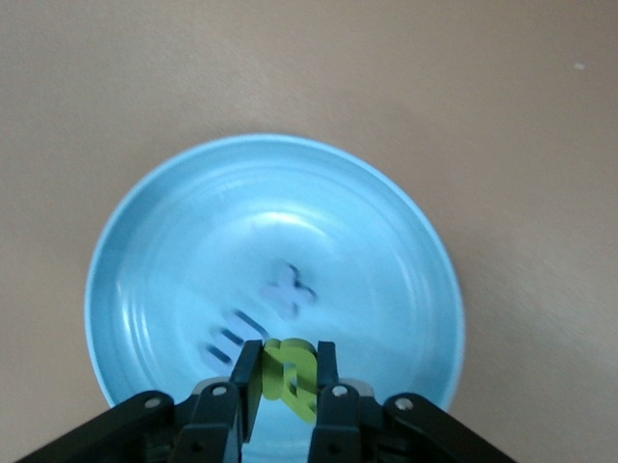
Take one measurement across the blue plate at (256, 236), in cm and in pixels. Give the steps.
Actual size ≈ 18.4 cm
Edge pixels: (90, 268), (453, 271)
Size in pixels = √((453 - 90)² + (271 - 268)²) = 363 px
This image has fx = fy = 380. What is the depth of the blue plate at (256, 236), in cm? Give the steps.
Depth = focal length × actual size / size in pixels = 380 × 18.4 / 363 = 19.3 cm
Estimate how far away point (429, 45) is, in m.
0.193
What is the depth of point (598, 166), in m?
0.191
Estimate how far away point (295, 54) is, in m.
0.199
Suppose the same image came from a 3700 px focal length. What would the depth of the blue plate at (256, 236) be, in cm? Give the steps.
Depth = focal length × actual size / size in pixels = 3700 × 18.4 / 363 = 187.5 cm
